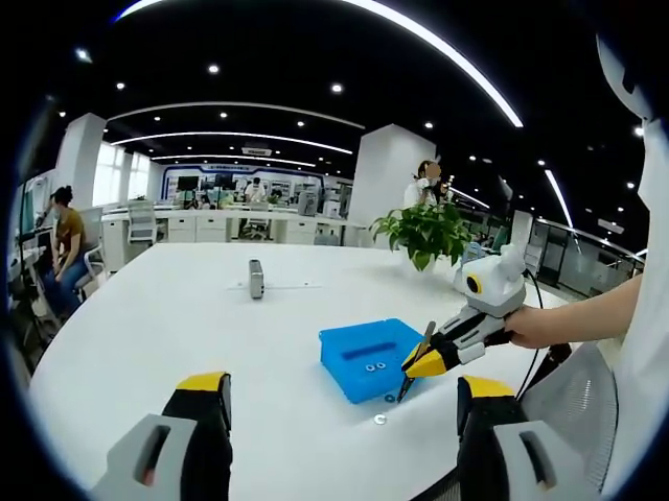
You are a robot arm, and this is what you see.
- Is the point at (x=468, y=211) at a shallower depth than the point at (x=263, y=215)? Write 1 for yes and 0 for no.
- 0
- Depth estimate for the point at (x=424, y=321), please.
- 0.52 m
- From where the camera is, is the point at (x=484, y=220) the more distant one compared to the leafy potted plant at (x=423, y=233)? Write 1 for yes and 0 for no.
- 1
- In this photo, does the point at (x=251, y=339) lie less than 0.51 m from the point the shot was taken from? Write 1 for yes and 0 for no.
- 1
